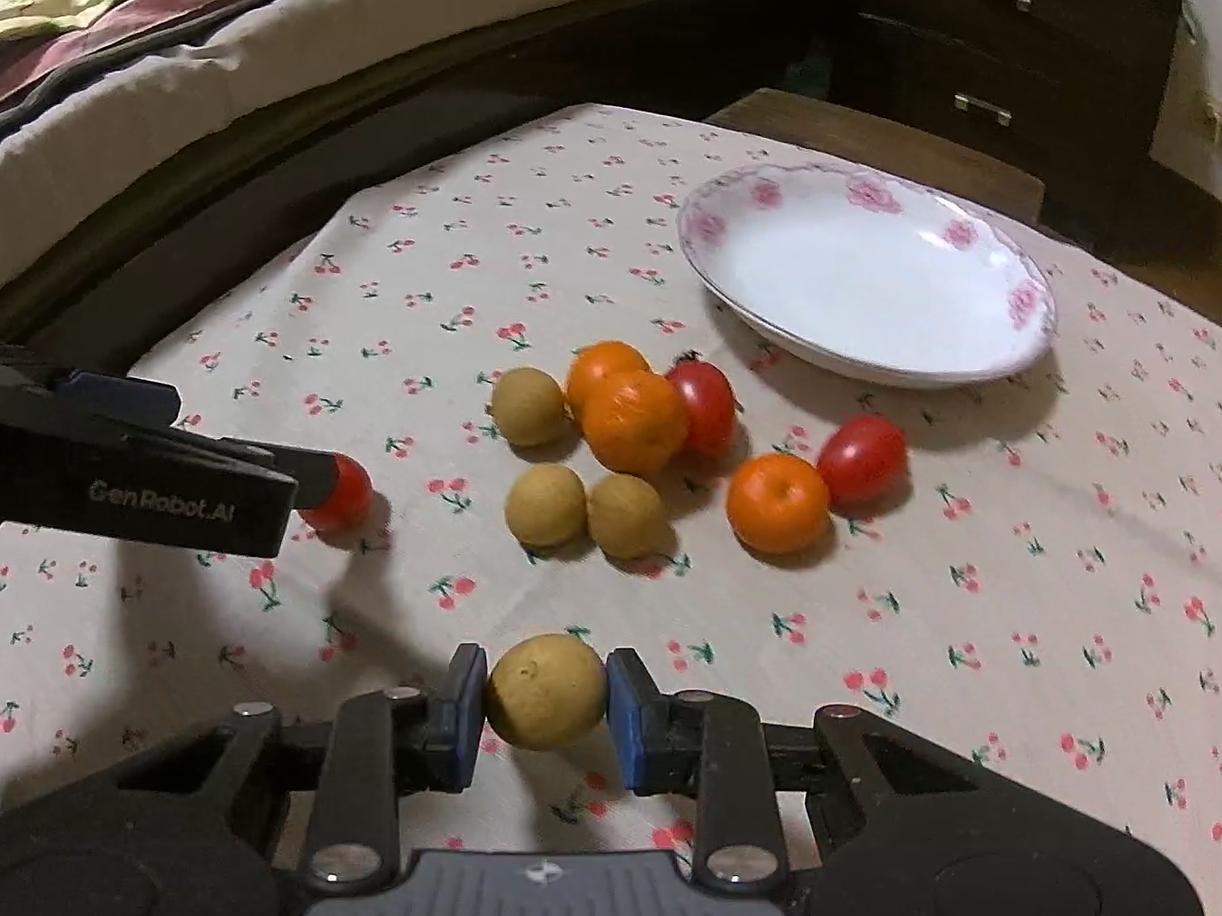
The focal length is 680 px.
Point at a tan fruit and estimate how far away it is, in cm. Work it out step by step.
Pixel: (548, 684)
Opposite edges: (545, 635), (545, 749)
Apparent span = 749 - 635 = 114 px
True span: about 2.4 cm
Depth = focal length * true span / apparent span = 680 * 2.4 / 114 = 14.3 cm
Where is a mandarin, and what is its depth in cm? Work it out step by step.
Pixel: (634, 414)
Opposite edges: (614, 375), (657, 471)
Apparent span = sqrt((657 - 614)^2 + (471 - 375)^2) = 105 px
True span: about 3.4 cm
Depth = focal length * true span / apparent span = 680 * 3.4 / 105 = 22.0 cm
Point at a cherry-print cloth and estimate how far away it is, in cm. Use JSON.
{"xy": [1052, 610], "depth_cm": 18.7}
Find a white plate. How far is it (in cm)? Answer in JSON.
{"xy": [861, 270], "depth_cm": 30.5}
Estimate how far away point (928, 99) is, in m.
0.79
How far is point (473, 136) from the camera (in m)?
0.44
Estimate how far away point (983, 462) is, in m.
0.23
